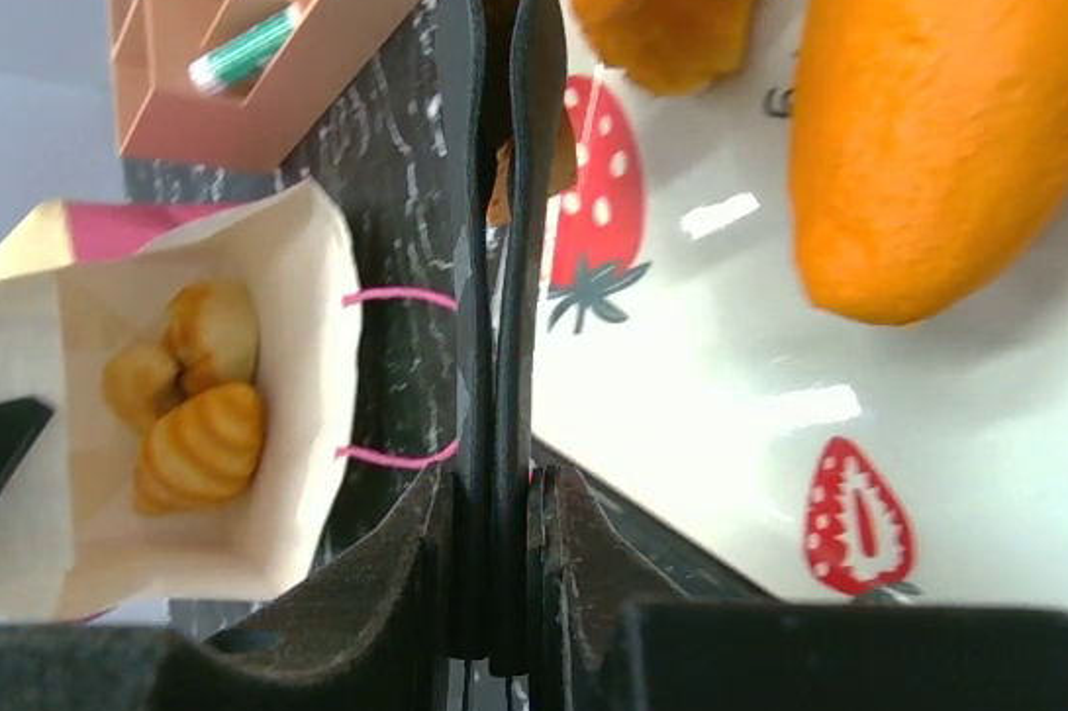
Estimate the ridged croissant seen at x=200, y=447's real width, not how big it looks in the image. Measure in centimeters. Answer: about 6.7 centimeters
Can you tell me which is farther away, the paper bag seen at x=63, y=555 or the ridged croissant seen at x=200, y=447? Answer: the ridged croissant
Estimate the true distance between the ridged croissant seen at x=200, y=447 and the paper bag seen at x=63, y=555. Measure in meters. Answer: about 0.114 meters
